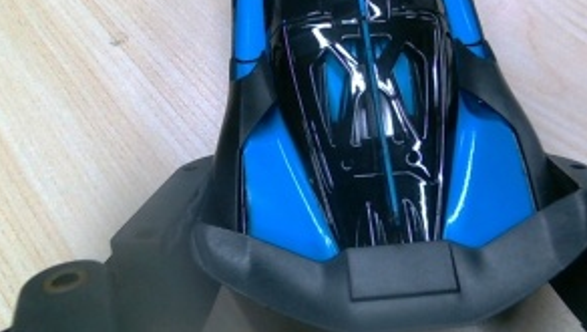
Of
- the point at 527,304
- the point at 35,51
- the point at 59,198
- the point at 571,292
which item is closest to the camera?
the point at 571,292

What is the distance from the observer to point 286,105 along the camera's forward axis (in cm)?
9.1

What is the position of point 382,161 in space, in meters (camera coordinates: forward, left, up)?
(0.081, -0.017, 0.001)

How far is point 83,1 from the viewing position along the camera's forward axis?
15.7 cm

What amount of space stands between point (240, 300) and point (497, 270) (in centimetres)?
5.9

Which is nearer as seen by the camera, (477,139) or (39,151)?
(477,139)

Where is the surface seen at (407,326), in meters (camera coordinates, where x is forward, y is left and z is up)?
(0.064, -0.017, -0.024)

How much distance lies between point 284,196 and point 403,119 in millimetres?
28

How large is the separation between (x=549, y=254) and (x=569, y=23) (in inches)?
4.24

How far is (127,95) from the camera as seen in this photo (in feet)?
0.44

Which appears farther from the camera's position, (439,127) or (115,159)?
(115,159)

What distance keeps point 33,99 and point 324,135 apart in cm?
9.8

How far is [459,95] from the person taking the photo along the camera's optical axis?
0.09 metres

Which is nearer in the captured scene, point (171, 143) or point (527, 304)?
point (527, 304)

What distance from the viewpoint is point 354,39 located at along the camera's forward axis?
91mm

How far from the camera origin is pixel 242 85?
9.5 cm

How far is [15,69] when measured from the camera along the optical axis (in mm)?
144

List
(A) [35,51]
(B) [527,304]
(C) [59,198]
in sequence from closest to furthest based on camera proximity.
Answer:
(B) [527,304] < (C) [59,198] < (A) [35,51]

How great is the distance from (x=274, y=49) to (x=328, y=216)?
42mm

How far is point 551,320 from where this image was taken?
0.09 metres

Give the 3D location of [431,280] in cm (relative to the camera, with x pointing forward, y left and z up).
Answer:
(6.6, -2.1, -1.8)

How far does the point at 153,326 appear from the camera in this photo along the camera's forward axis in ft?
0.23
